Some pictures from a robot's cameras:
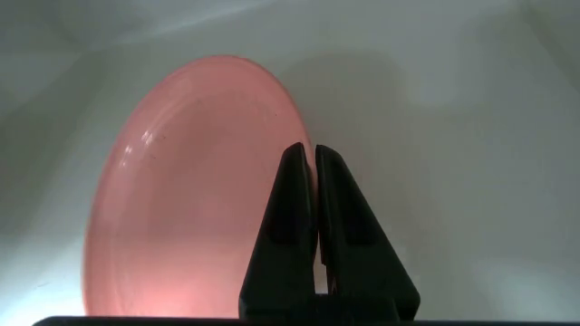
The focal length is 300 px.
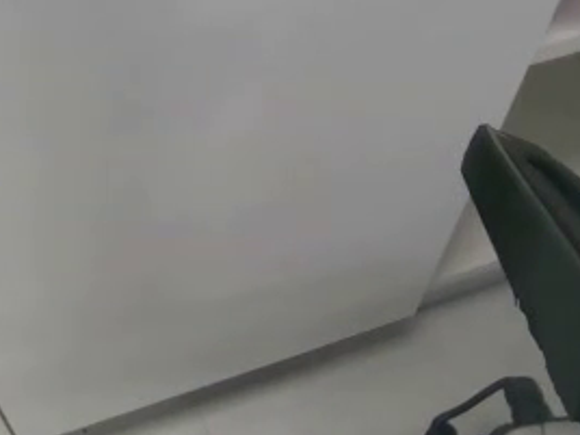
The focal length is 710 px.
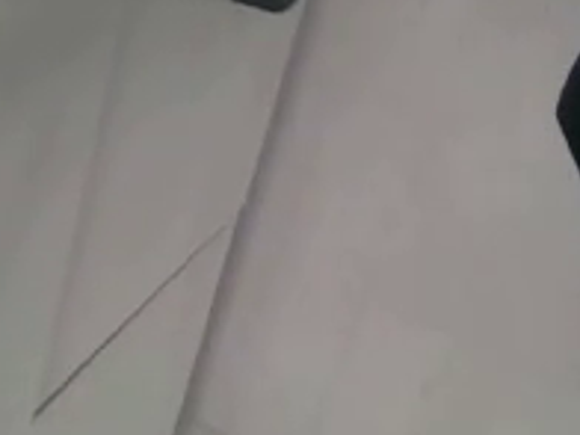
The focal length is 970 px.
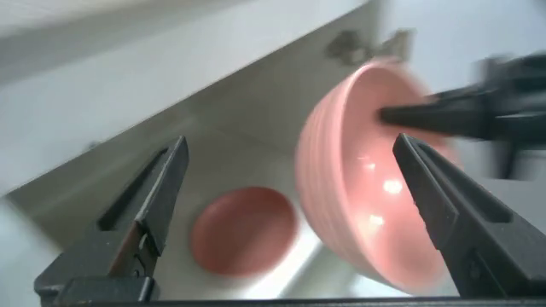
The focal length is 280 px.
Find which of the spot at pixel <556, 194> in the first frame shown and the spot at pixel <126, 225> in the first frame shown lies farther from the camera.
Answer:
It's the spot at pixel <126, 225> in the first frame shown.
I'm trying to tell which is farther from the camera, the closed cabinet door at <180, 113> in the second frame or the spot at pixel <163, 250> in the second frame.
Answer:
The spot at pixel <163, 250> in the second frame is more distant.
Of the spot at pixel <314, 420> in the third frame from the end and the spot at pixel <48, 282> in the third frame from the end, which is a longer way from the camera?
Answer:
The spot at pixel <314, 420> in the third frame from the end lies farther out.
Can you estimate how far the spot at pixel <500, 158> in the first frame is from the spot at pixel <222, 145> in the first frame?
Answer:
Roughly 162 mm in a straight line.
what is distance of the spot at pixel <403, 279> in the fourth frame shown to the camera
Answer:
158 mm, roughly.
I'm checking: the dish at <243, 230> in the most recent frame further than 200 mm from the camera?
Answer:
Yes.
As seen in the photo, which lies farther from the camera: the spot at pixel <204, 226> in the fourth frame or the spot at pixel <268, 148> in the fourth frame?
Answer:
It would be the spot at pixel <268, 148> in the fourth frame.
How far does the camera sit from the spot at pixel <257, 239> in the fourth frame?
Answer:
I'd estimate 431 mm.
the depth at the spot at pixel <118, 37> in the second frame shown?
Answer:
Roughly 289 mm.
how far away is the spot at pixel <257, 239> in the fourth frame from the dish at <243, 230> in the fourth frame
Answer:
Looks like 28 mm.
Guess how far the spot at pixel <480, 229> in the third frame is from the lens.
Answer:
Maybe 607 mm.
